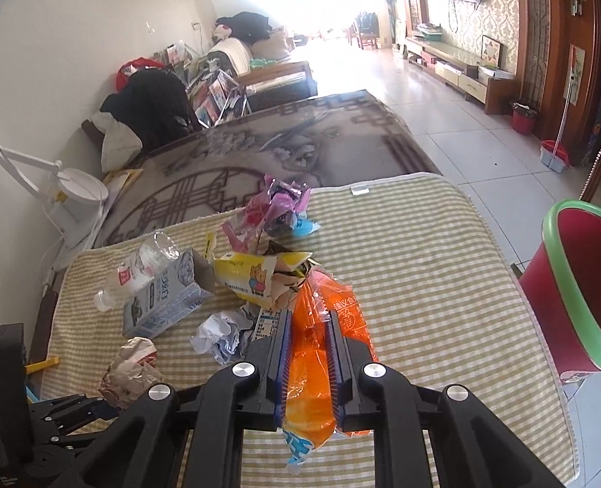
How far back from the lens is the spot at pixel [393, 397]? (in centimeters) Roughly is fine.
Roughly 6 centimeters
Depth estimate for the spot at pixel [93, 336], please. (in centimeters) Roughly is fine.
Roughly 33 centimeters
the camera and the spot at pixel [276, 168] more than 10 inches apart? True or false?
True
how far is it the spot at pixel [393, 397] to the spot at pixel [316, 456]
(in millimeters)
Roughly 196 millimeters
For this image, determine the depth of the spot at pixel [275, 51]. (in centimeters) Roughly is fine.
Roughly 258 centimeters
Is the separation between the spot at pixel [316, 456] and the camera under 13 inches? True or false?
True
